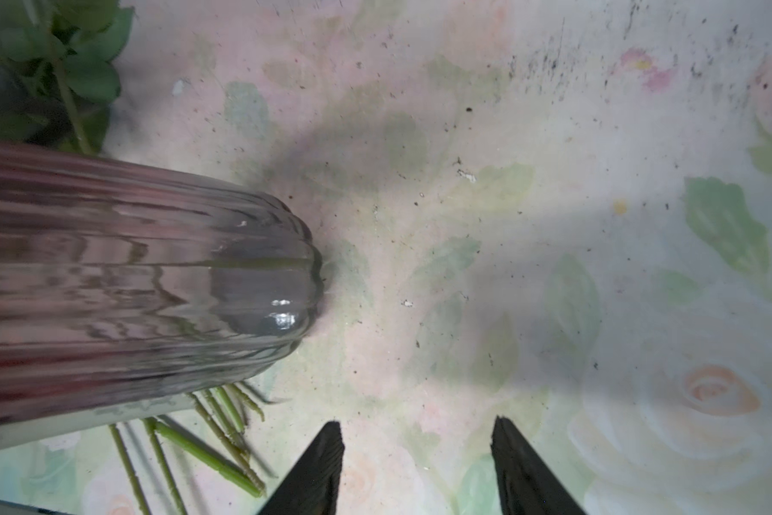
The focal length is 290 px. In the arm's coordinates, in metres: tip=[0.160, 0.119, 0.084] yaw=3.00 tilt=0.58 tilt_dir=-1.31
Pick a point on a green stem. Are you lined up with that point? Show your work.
Green stem: at (139, 494)
Spot straight below the gripper: (444, 370)
Gap right in the image ≈ -0.211 m
Gap up in the image ≈ -0.087 m
Image right, in the arm's axes = (cos(yaw), sin(yaw)) = (cos(3.00), sin(3.00)) = (-0.990, 0.141)
Image up, in the arm's axes = (-sin(yaw), cos(yaw)) = (-0.141, -0.990)
Move = gap right × image right + gap up × image up = -0.211 × (-0.990, 0.141) + (-0.087) × (-0.141, -0.990) = (0.221, 0.056) m
New position = tip + move = (0.160, 0.119) + (0.221, 0.056) = (0.381, 0.175) m
Length of the move = √(0.221² + 0.056²) = 0.228 m
Lined up (within 0.02 m)? 0.228 ≥ 0.02, so no
